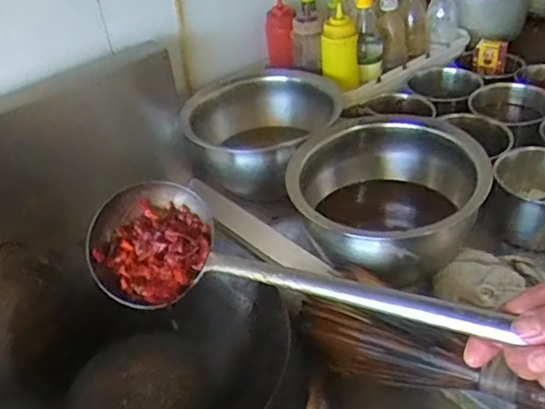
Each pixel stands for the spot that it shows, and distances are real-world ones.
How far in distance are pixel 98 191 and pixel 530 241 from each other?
2.274 ft

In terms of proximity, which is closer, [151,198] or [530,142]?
[151,198]

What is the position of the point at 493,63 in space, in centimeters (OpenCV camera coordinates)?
(47.8, -30.5, 129.3)

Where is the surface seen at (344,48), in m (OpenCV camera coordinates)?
(0.123, -0.267, 1.031)

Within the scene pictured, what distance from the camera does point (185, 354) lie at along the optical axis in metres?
0.768

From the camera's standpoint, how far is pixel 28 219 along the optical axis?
884mm

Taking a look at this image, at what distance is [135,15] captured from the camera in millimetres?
1005

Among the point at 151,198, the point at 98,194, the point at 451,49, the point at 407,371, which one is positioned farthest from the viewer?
the point at 451,49

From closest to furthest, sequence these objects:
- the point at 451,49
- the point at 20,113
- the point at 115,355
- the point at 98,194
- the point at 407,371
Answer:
1. the point at 407,371
2. the point at 115,355
3. the point at 20,113
4. the point at 98,194
5. the point at 451,49

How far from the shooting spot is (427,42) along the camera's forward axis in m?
1.258

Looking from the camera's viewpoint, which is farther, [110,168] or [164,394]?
[110,168]

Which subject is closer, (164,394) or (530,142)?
(164,394)

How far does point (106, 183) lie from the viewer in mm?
1030

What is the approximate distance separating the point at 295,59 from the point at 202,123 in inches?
8.91

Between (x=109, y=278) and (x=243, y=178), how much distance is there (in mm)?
454

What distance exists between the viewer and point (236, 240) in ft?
3.343

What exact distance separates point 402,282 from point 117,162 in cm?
52.3

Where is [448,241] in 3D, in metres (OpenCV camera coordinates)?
(0.229, 0.048, 0.778)

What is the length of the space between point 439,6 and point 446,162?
1.570ft

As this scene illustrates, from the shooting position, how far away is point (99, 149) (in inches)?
39.96

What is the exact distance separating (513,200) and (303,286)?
0.533 meters

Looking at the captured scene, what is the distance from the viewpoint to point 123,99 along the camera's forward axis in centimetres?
100.6

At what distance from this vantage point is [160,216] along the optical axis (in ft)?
1.963
